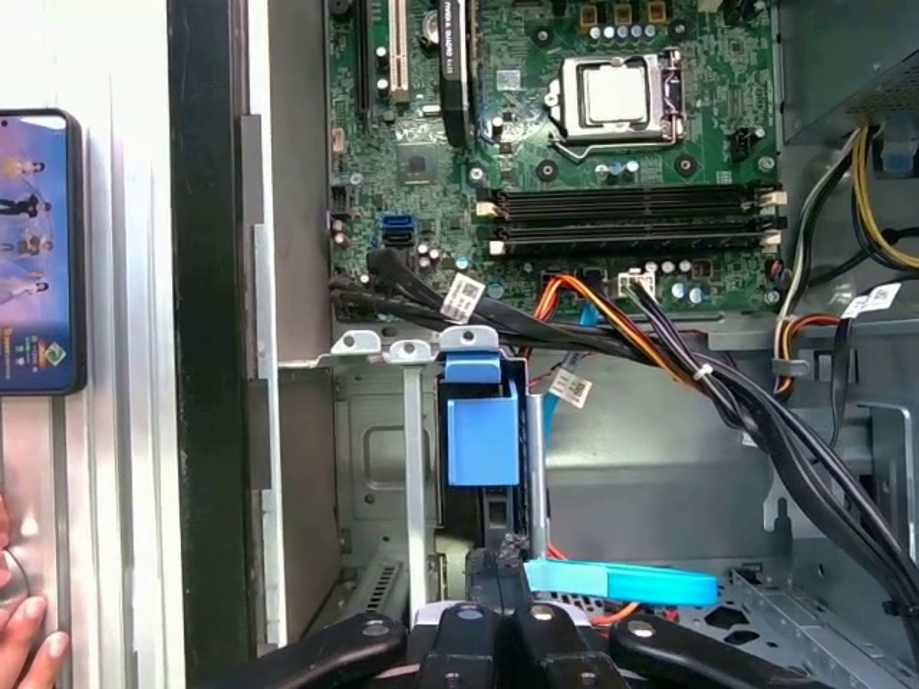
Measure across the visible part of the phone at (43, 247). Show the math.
Real size ≈ 16.5 cm
Opposite edges: (43, 109), (43, 394)
Size in pixels = 394 − 109 = 285 px
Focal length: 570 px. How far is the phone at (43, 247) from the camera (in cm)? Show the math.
Distance = focal length × real size ÷ size in pixels = 570 × 16.5 ÷ 285 = 33.0 cm
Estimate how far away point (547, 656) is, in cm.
9.4
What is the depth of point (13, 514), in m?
0.338
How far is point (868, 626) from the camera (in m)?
0.250
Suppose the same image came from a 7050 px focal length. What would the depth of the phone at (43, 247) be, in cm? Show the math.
Distance = focal length × real size ÷ size in pixels = 7050 × 16.5 ÷ 285 = 408.2 cm
